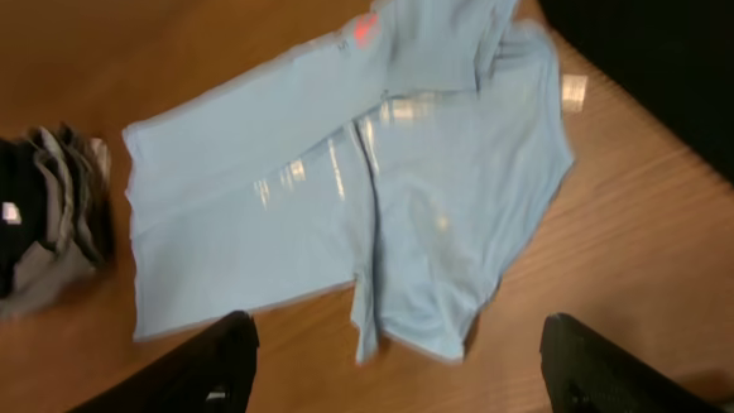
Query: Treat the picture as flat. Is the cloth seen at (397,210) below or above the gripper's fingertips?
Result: above
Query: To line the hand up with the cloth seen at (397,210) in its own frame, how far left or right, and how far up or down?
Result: 0.3 centimeters to the left / 15.8 centimeters down
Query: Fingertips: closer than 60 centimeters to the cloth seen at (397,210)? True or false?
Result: true
